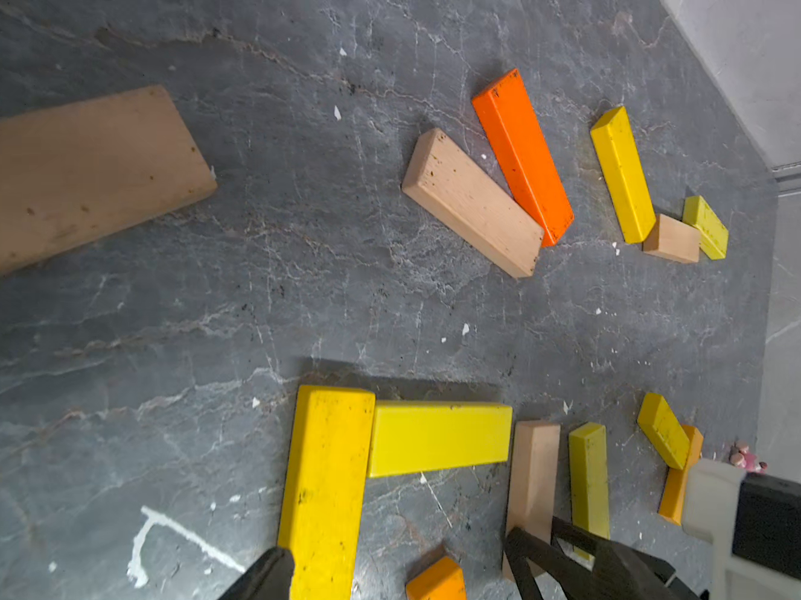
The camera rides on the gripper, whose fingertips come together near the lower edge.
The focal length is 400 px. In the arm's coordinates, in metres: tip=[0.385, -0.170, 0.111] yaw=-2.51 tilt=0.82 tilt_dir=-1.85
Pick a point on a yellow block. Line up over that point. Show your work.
Yellow block: at (335, 413)
Spot straight below the gripper: (314, 487)
Offset right in the picture: about 0.008 m
Offset up in the picture: about 0.026 m
Picture right, in the arm's axes = (cos(yaw), sin(yaw)) = (cos(-2.51), sin(-2.51)) = (-0.807, -0.590)
Picture up, in the arm's axes = (-sin(yaw), cos(yaw)) = (0.590, -0.807)
Move = offset right * picture right + offset up * picture up = 0.008 * (-0.807, -0.590) + 0.026 * (0.590, -0.807) = (0.009, -0.026) m
Goal = tip + move = (0.385, -0.170) + (0.009, -0.026) = (0.394, -0.196) m
Length of the move = sqrt(0.009^2 + (-0.026)^2) = 0.028 m
Already lined up (within 0.02 m)? 0.028 >= 0.02, so no
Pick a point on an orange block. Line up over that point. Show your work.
Orange block: at (504, 109)
Spot straight below the gripper: (314, 487)
Offset right in the picture: about 0.099 m
Offset up in the picture: about 0.166 m
Picture right, in the arm's axes = (cos(yaw), sin(yaw)) = (cos(-2.51), sin(-2.51)) = (-0.807, -0.590)
Picture up, in the arm's axes = (-sin(yaw), cos(yaw)) = (0.590, -0.807)
Move = offset right * picture right + offset up * picture up = 0.099 * (-0.807, -0.590) + 0.166 * (0.590, -0.807) = (0.018, -0.192) m
Goal = tip + move = (0.385, -0.170) + (0.018, -0.192) = (0.403, -0.362) m
Length of the move = sqrt(0.018^2 + (-0.192)^2) = 0.193 m
Already lined up (within 0.02 m)? 0.193 >= 0.02, so no
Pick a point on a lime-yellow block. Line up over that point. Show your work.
Lime-yellow block: at (613, 139)
Spot straight below the gripper: (314, 487)
Offset right in the picture: about 0.210 m
Offset up in the picture: about 0.185 m
Picture right, in the arm's axes = (cos(yaw), sin(yaw)) = (cos(-2.51), sin(-2.51)) = (-0.807, -0.590)
Picture up, in the arm's axes = (-sin(yaw), cos(yaw)) = (0.590, -0.807)
Move = offset right * picture right + offset up * picture up = 0.210 * (-0.807, -0.590) + 0.185 * (0.590, -0.807) = (-0.060, -0.273) m
Goal = tip + move = (0.385, -0.170) + (-0.060, -0.273) = (0.325, -0.443) m
Length of the move = sqrt((-0.060)^2 + (-0.273)^2) = 0.280 m
Already lined up (within 0.02 m)? 0.280 >= 0.02, so no
